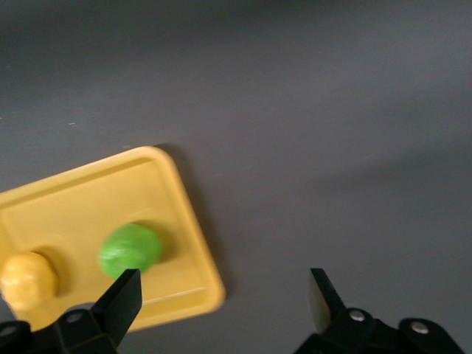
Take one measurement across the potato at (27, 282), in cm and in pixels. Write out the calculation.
True span ~ 8.1 cm
Opposite edges: (14, 255), (39, 306)
Apparent span = sqrt((39 - 14)**2 + (306 - 255)**2) = 57 px
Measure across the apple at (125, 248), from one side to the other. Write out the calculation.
True span ~ 6.5 cm
Opposite edges: (111, 234), (146, 269)
Apparent span = sqrt((146 - 111)**2 + (269 - 234)**2) = 49 px
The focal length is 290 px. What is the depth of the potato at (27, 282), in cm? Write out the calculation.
Distance from the camera = focal length * true span / apparent span = 290 * 8.1 / 57 = 41.2 cm
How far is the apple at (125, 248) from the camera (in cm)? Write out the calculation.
Distance from the camera = focal length * true span / apparent span = 290 * 6.5 / 49 = 38.5 cm
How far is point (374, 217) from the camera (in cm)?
40.1
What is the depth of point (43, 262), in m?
0.411
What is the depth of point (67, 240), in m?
0.429
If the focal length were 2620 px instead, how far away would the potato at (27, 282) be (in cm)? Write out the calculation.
Distance from the camera = focal length * true span / apparent span = 2620 * 8.1 / 57 = 372.3 cm
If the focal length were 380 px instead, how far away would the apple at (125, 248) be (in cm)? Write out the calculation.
Distance from the camera = focal length * true span / apparent span = 380 * 6.5 / 49 = 50.4 cm
